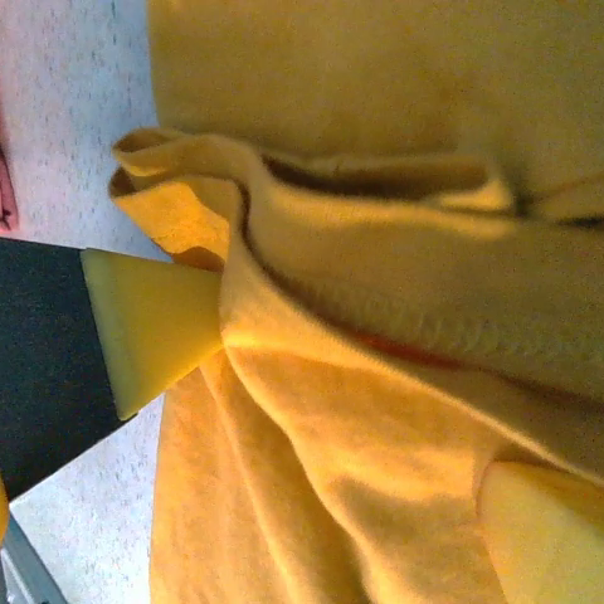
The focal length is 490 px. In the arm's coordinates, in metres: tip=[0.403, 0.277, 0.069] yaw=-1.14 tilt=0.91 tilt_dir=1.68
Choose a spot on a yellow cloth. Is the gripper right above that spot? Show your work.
Yellow cloth: pixel (325, 453)
Going straight down, the gripper lands at: (328, 447)
Error right in the picture ≈ -0.001 m
Error up in the picture ≈ -0.003 m
Picture right, in the arm's axes = (cos(yaw), sin(yaw)) = (cos(-1.14), sin(-1.14)) = (0.418, -0.909)
Picture up, in the arm's axes = (-sin(yaw), cos(yaw)) = (0.909, 0.418)
Move = error right * picture right + error up * picture up = -0.001 * (0.418, -0.909) + (-0.003) * (0.909, 0.418) = (-0.003, 0.000) m
New position = tip + move = (0.403, 0.277) + (-0.003, 0.000) = (0.400, 0.277) m
Distance to move = sqrt((-0.003)^2 + 0.000^2) = 0.003 m
Lined up (within 0.02 m)? 0.003 < 0.02, so yes
